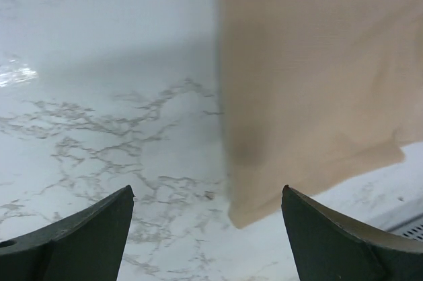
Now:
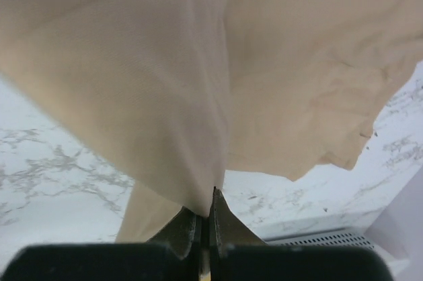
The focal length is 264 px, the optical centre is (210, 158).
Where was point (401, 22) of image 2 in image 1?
out of view
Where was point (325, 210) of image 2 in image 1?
[400, 199]
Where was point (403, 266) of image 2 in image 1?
out of view
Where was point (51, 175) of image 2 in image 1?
hidden
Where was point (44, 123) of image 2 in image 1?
[29, 187]
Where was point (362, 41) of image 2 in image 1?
out of view
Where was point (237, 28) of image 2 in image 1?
out of view
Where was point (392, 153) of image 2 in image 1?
out of view
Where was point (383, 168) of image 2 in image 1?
out of view
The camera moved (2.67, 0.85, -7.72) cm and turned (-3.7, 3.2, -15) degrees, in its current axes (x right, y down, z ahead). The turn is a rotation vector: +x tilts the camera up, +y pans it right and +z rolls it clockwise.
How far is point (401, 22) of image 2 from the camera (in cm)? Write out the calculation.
Same point in image 1: out of view, so can't triangulate
Estimated depth ≈ 27.5 cm
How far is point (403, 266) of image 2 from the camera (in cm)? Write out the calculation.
Same point in image 1: out of view, so can't triangulate
Estimated depth ≈ 49.9 cm
